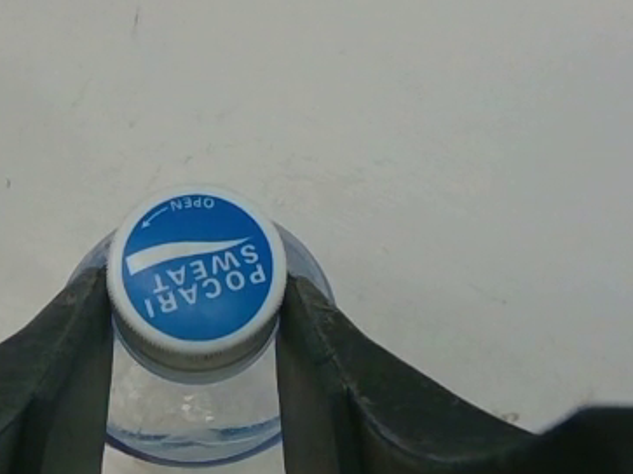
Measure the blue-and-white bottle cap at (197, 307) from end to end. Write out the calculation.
Physical size ≈ 3.2 cm
Opposite edges: (197, 187), (197, 380)
Size in the image = 380 - 187 = 193 px
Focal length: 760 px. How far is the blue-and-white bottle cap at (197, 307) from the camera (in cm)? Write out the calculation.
Depth = focal length * physical size / size in the image = 760 * 3.2 / 193 = 12.6 cm
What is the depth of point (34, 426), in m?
0.08
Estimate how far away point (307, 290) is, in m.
0.13
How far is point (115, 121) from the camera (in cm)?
39.3
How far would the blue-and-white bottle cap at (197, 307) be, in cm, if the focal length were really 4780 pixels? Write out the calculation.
Depth = focal length * physical size / size in the image = 4780 * 3.2 / 193 = 79.3 cm
